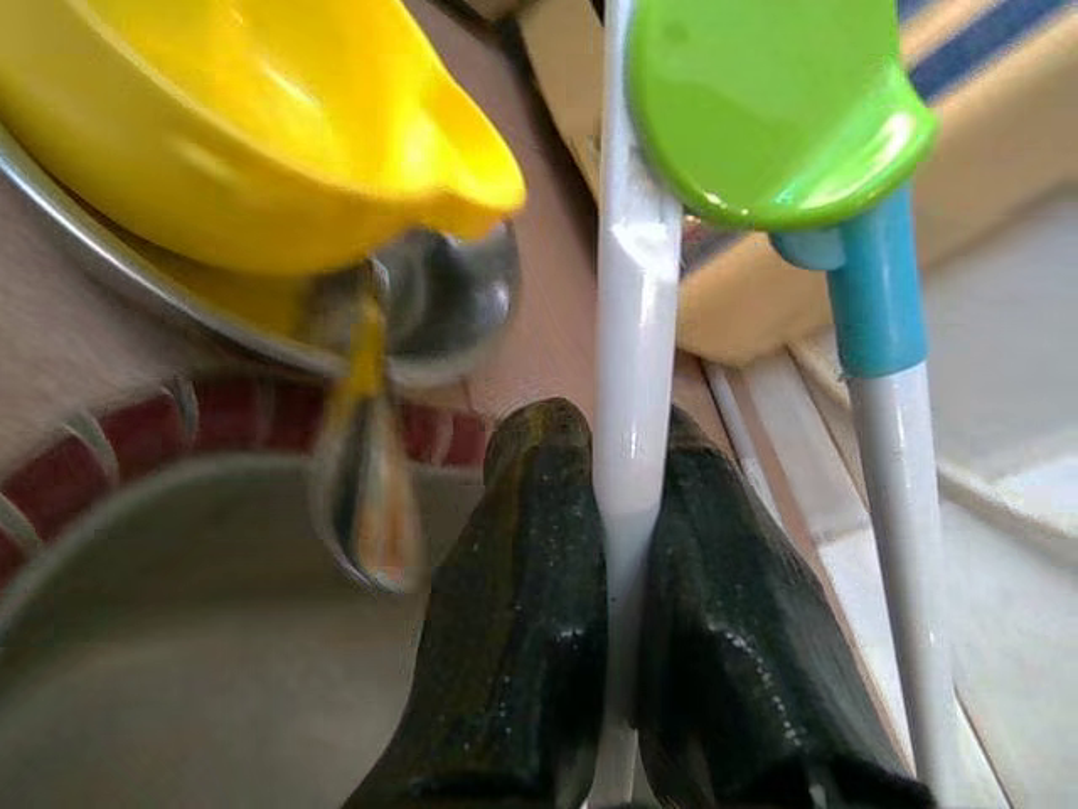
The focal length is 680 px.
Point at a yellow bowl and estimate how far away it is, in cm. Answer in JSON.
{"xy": [229, 181], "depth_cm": 12.2}
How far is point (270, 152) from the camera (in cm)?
12.1
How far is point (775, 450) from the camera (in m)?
0.423
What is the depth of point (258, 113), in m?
0.183
